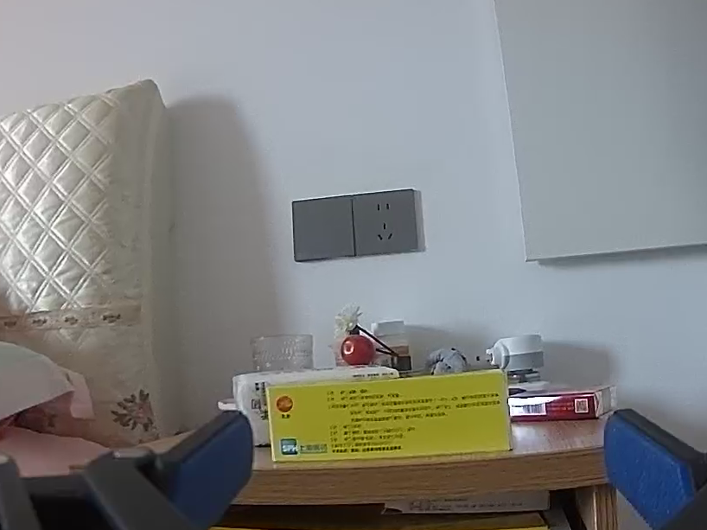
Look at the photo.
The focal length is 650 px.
Question: Find the depth of the yellow box at (429, 415). I need it in mm. Return JSON.
Answer: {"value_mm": 414}

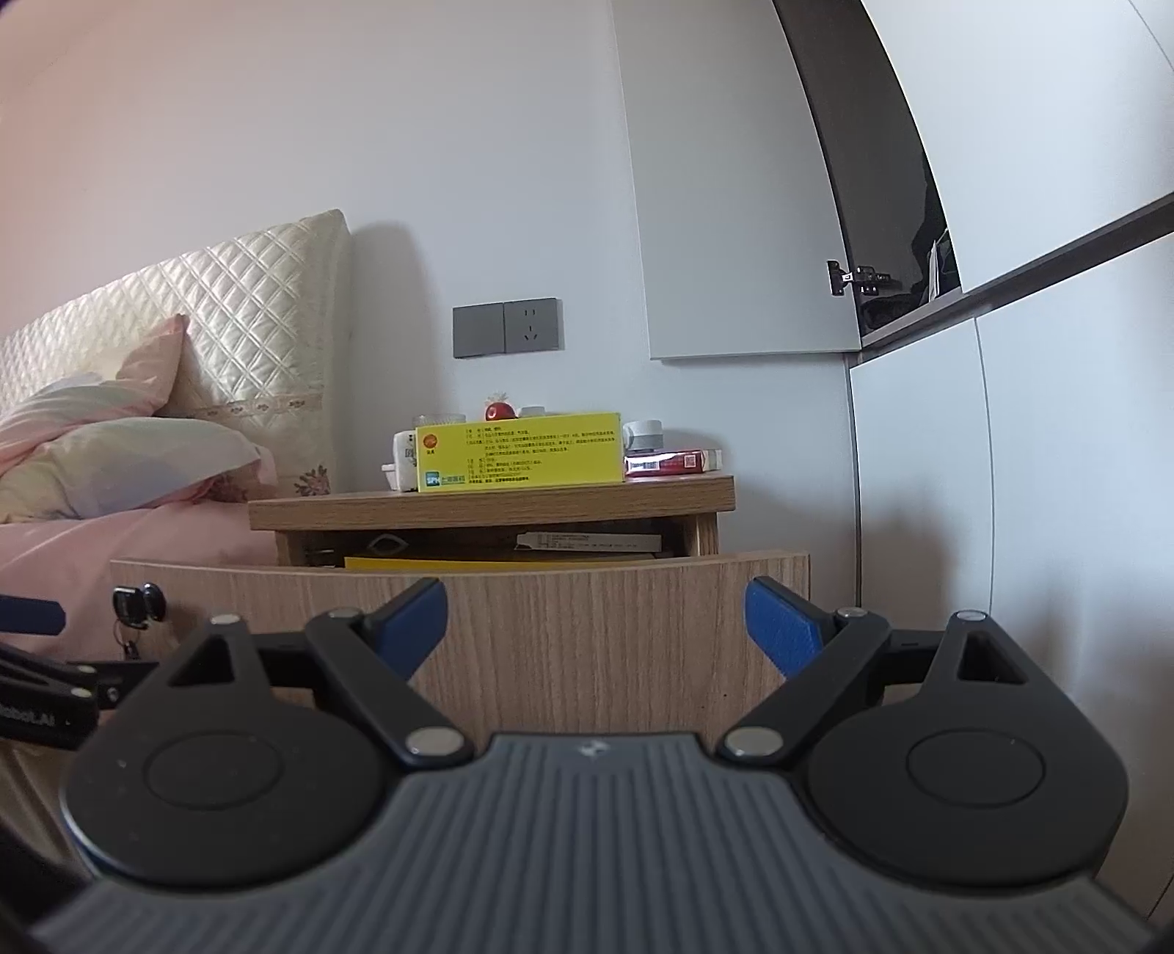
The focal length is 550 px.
Question: Find the depth of the yellow box at (556, 448). I need it in mm. Return JSON.
Answer: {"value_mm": 412}

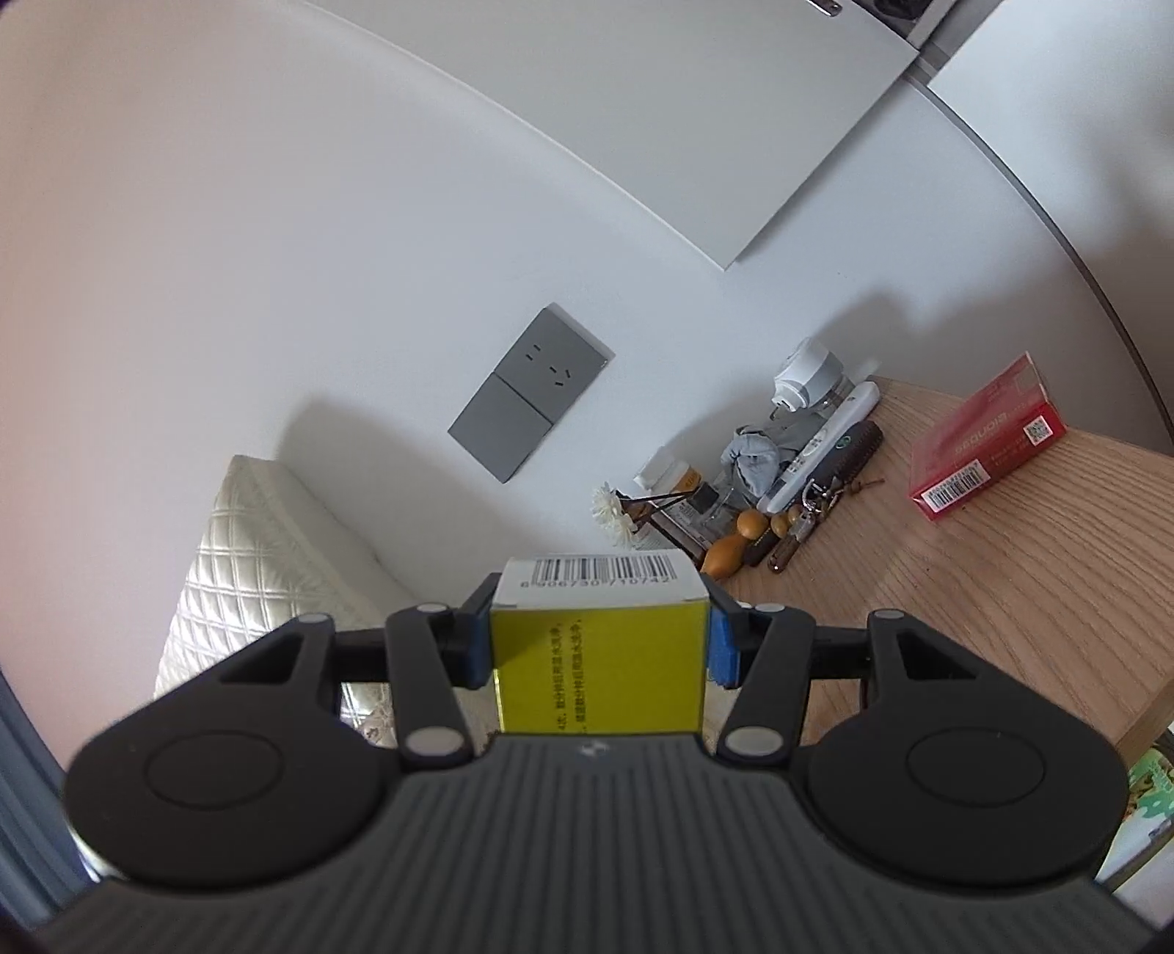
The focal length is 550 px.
Question: Find the depth of the yellow box at (596, 641). I need it in mm. Return JSON.
Answer: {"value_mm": 110}

